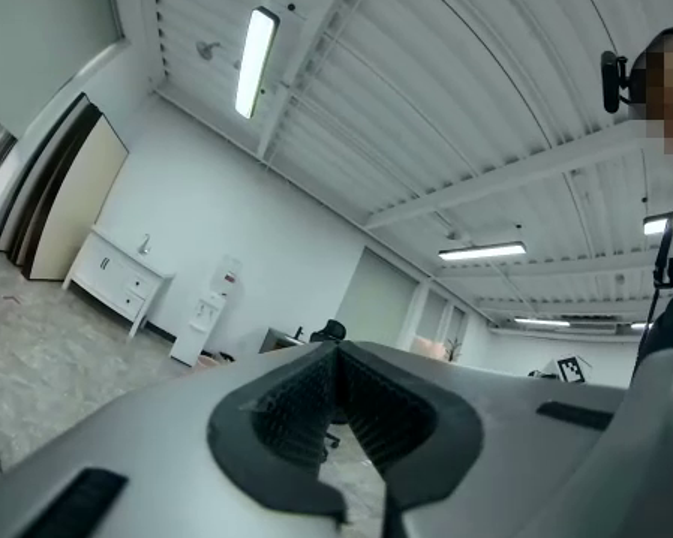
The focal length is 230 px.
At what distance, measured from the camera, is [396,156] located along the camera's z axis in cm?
218.3

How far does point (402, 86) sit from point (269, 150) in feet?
7.044

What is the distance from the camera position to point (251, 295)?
3079 millimetres

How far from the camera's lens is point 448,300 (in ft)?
16.060

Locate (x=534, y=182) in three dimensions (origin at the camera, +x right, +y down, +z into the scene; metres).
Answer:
(1.907, -0.763, 1.639)

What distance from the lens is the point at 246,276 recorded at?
3.052 metres

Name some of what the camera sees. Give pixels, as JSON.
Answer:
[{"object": "white cabinet", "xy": [119, 279]}]

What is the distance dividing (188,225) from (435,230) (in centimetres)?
354.8

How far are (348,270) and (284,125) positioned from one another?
2.431m

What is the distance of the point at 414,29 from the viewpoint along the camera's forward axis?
36.80 inches

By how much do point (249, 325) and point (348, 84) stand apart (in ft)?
10.263

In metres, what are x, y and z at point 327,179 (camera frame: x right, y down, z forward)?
(-0.137, -1.336, 3.176)

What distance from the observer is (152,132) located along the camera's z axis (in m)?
2.340

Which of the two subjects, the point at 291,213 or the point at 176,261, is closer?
the point at 176,261

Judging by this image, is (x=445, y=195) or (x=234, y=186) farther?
(x=234, y=186)

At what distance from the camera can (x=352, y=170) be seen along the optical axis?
8.961 ft

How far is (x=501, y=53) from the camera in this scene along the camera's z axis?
0.833 m

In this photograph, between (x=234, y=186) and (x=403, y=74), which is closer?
(x=403, y=74)
